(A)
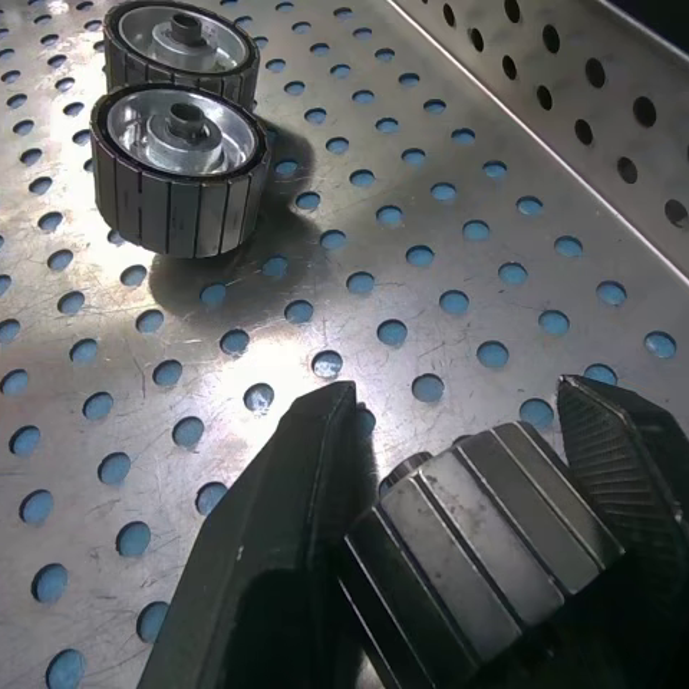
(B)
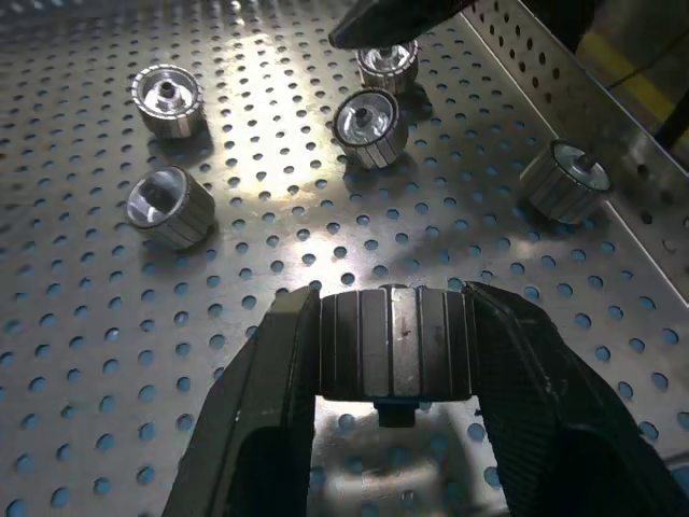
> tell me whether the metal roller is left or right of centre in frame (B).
Right.
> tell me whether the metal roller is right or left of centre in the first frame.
Left.
